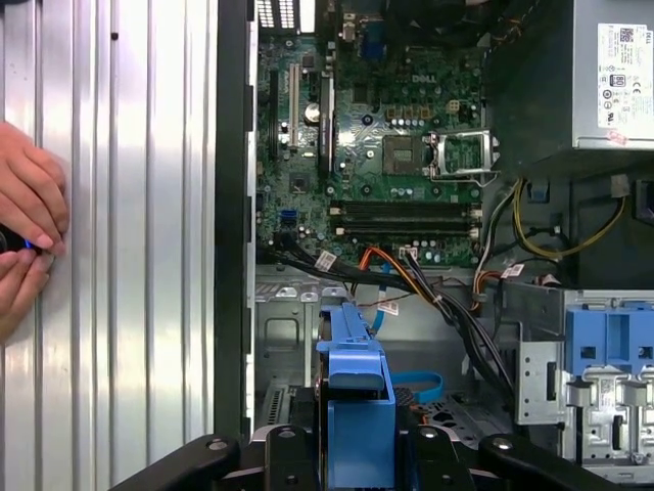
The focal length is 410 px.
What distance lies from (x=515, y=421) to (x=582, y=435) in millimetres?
52

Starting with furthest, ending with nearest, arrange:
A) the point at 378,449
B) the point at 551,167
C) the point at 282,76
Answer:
the point at 282,76 > the point at 551,167 > the point at 378,449

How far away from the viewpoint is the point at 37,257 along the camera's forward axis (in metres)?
0.41

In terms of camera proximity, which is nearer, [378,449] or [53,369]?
[378,449]

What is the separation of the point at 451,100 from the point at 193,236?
31.5 cm

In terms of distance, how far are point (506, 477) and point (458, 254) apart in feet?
1.16

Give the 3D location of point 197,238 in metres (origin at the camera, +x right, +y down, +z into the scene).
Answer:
(-0.139, -0.014, 0.443)

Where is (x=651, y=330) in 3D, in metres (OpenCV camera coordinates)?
(0.236, 0.057, 0.290)

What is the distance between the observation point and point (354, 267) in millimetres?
368

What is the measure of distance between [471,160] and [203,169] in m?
0.29

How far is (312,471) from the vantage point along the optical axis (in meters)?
0.09

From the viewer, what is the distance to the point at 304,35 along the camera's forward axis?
0.43 meters

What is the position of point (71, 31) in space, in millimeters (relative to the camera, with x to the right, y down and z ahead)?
(-279, -242, 439)

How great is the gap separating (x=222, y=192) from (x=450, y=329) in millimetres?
310

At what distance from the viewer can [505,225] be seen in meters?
0.45

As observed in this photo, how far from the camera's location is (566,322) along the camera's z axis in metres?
0.30

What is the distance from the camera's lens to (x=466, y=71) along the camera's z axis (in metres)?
0.44

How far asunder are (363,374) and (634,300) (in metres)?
0.28

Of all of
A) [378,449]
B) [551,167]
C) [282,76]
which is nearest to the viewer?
[378,449]

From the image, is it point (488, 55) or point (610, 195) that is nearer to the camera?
point (610, 195)

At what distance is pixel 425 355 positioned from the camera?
0.46m

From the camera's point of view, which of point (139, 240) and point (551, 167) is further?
point (139, 240)

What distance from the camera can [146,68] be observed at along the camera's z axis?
44.3 cm
